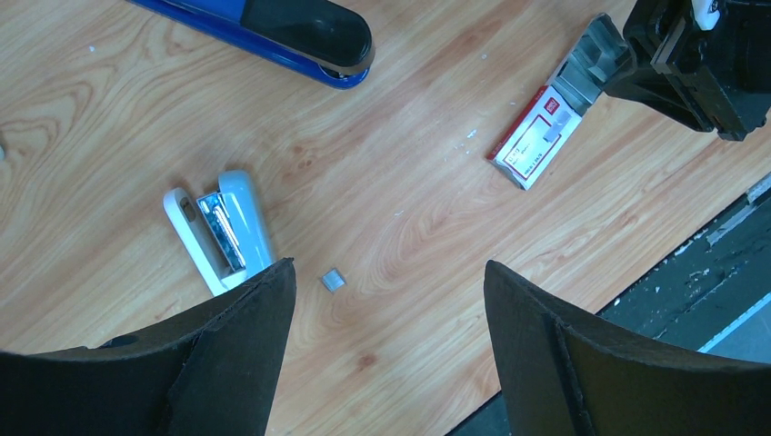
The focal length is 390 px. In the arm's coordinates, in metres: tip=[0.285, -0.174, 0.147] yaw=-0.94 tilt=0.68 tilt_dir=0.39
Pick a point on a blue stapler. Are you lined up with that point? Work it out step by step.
Blue stapler: at (273, 27)
Where the gripper would land if lowered straight down: (352, 201)
Gap right in the image ~ -0.045 m
Gap up in the image ~ 0.098 m
Image right, in the arm's axes = (cos(yaw), sin(yaw)) = (cos(-0.94), sin(-0.94)) = (0.590, -0.808)
Image up, in the arm's axes = (-sin(yaw), cos(yaw)) = (0.808, 0.590)
Move = gap right * image right + gap up * image up = -0.045 * (0.590, -0.808) + 0.098 * (0.808, 0.590) = (0.053, 0.094) m
Target = tip + move = (0.285, -0.174) + (0.053, 0.094) = (0.338, -0.080) m
Distance to move = sqrt(0.053**2 + 0.094**2) = 0.108 m
Lined up (within 0.02 m)? 0.108 >= 0.02, so no
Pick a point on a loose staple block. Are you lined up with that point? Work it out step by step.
Loose staple block: at (332, 280)
Where the gripper would land if lowered straight down: (352, 201)
Gap right in the image ~ -0.015 m
Gap up in the image ~ -0.060 m
Image right, in the arm's axes = (cos(yaw), sin(yaw)) = (cos(-0.94), sin(-0.94)) = (0.590, -0.808)
Image up, in the arm's axes = (-sin(yaw), cos(yaw)) = (0.808, 0.590)
Move = gap right * image right + gap up * image up = -0.015 * (0.590, -0.808) + (-0.060) * (0.808, 0.590) = (-0.057, -0.023) m
Target = tip + move = (0.285, -0.174) + (-0.057, -0.023) = (0.228, -0.197) m
Distance to move = sqrt((-0.057)**2 + (-0.023)**2) = 0.061 m
Lined up (within 0.02 m)? 0.061 >= 0.02, so no
